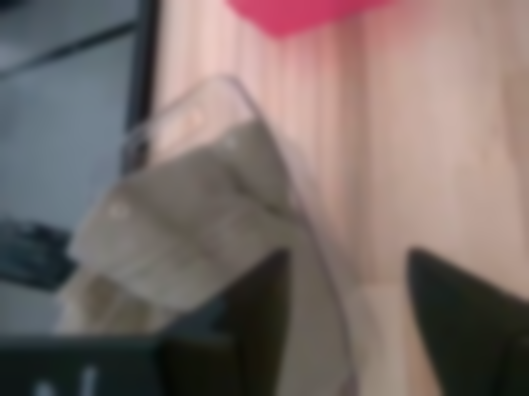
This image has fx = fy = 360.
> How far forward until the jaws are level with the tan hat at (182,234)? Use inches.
3.3 inches
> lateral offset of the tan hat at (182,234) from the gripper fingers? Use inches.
left: 3.4 inches
